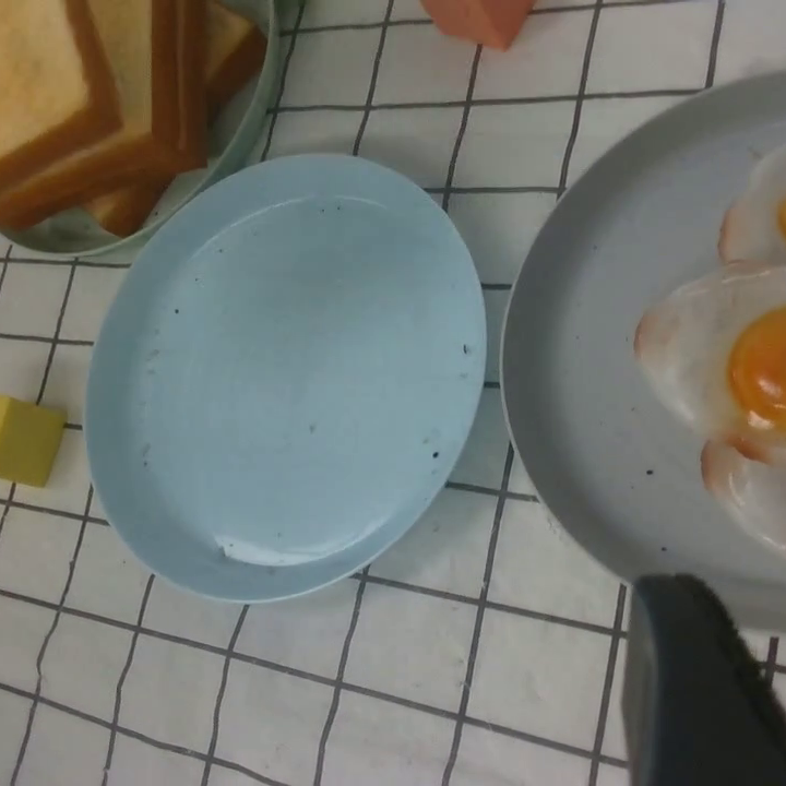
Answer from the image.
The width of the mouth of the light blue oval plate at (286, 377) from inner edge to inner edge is 17.5 centimetres.
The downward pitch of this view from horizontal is 59 deg.
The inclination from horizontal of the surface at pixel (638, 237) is 9 deg.
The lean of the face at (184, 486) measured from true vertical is 88 deg.
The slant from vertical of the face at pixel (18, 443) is 2 deg.
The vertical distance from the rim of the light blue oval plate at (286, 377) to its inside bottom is 1.5 centimetres.
